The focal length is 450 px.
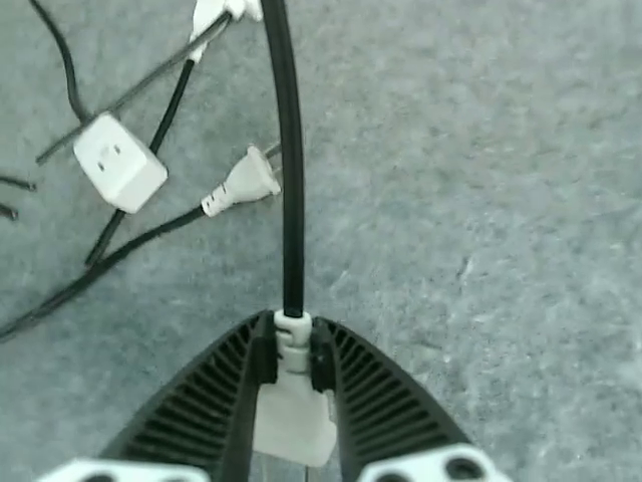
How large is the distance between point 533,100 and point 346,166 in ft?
0.285

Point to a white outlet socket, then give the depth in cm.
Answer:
(118, 161), 22.6 cm

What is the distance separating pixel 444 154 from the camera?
203 millimetres

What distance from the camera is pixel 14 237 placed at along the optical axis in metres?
0.262

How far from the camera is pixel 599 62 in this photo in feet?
0.643

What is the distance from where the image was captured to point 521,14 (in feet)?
0.701

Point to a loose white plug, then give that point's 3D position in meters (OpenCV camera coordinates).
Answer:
[244, 181], at (-0.043, -0.029, 0.217)

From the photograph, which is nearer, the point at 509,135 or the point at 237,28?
the point at 509,135

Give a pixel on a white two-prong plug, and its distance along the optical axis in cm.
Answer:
[292, 407], 12.5 cm

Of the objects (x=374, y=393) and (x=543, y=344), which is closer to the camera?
(x=374, y=393)

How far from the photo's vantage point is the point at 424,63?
0.724ft

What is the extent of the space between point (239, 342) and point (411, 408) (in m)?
0.045

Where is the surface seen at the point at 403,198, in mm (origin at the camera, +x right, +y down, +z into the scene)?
(32, -19, 202)

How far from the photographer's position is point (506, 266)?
0.181 metres

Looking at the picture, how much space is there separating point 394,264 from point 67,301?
17.2 cm

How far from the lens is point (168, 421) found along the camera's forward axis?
8.3 cm

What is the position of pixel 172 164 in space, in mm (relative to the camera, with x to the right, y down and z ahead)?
(-87, -42, 245)

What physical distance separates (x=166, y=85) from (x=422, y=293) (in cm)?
19.1

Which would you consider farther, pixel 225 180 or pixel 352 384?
pixel 225 180

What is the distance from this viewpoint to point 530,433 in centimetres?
16.2
